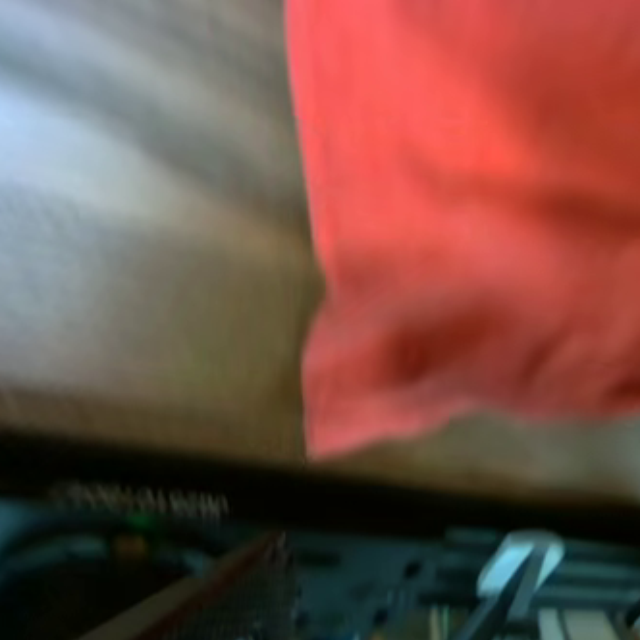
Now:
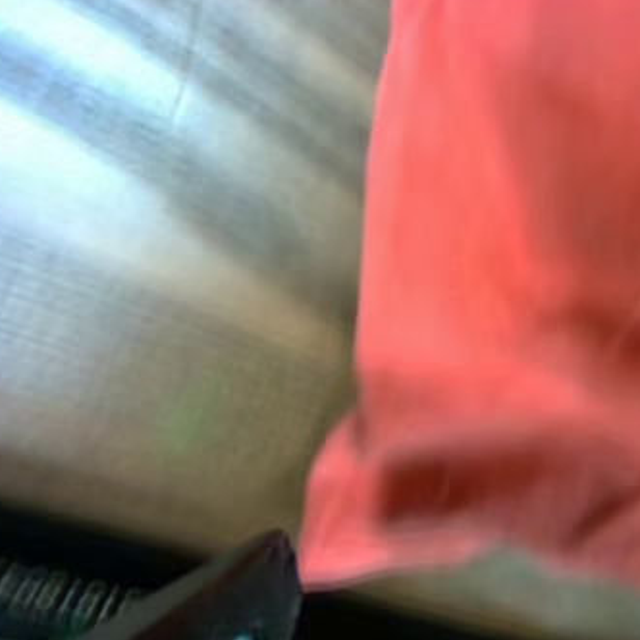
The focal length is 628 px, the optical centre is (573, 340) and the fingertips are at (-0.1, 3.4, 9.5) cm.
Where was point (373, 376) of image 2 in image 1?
[333, 267]
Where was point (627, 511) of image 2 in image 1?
[560, 348]
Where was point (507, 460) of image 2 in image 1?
[458, 319]
